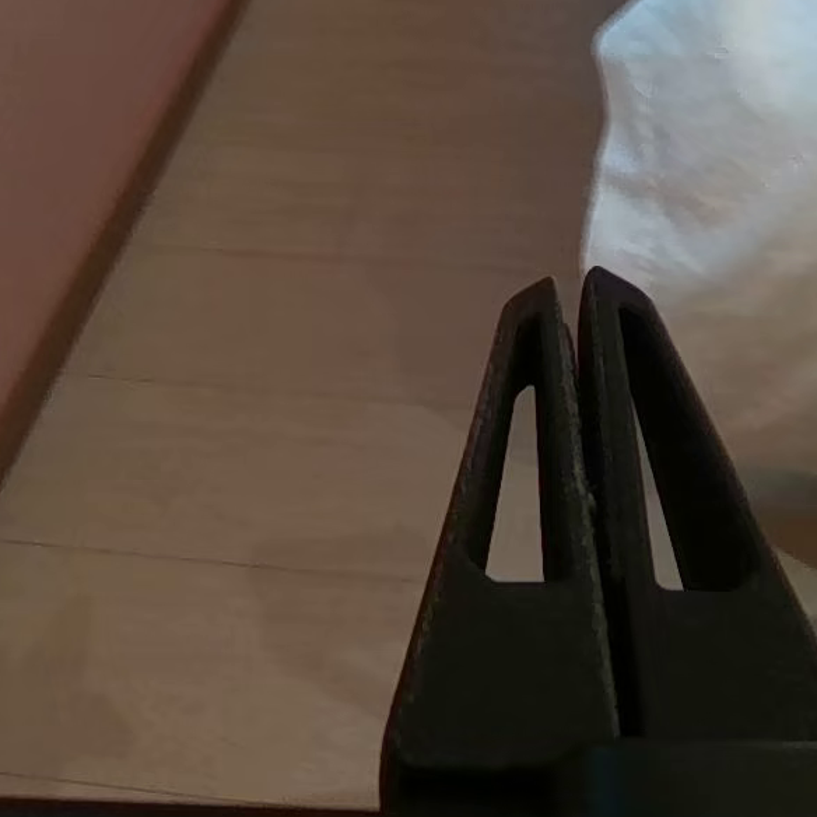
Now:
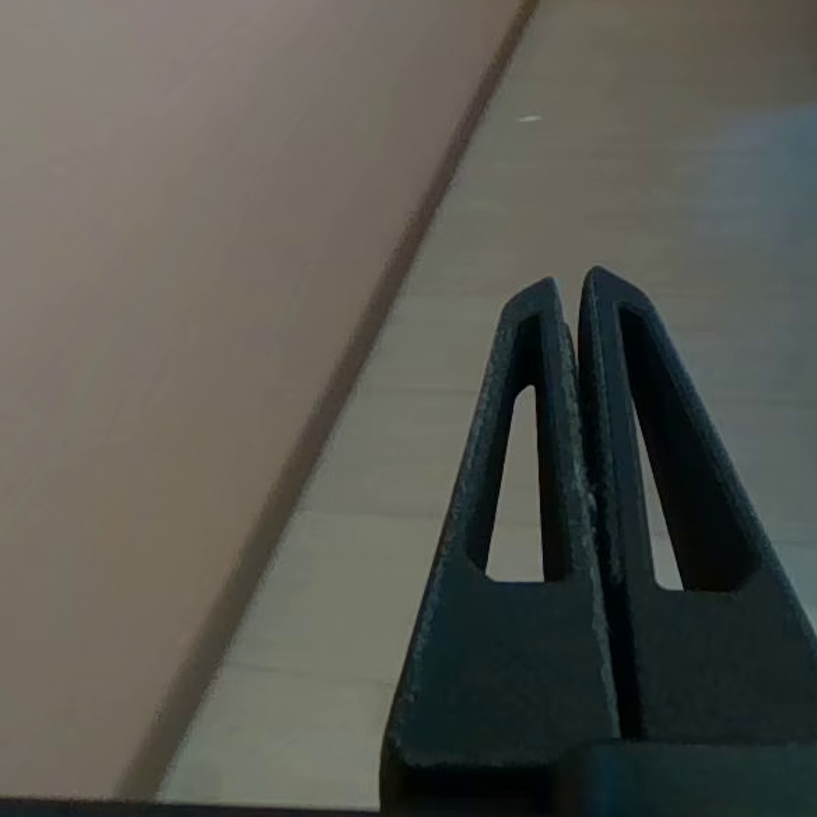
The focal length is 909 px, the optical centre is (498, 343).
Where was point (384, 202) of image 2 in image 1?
[157, 37]
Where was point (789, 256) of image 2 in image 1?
[580, 124]
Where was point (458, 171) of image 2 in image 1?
[247, 3]
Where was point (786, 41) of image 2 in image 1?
out of view
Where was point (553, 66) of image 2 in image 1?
out of view
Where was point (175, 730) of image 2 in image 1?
out of view
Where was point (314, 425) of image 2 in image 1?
[77, 287]
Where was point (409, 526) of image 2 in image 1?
[179, 396]
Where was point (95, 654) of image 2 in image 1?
out of view
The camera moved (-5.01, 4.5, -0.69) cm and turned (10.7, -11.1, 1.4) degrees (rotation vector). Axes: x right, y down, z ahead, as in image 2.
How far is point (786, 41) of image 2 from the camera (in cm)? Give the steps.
In image 1: out of view, so can't triangulate
Estimated depth ≈ 171.7 cm
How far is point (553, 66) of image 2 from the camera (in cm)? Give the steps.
In image 1: out of view, so can't triangulate
Estimated depth ≈ 185.8 cm
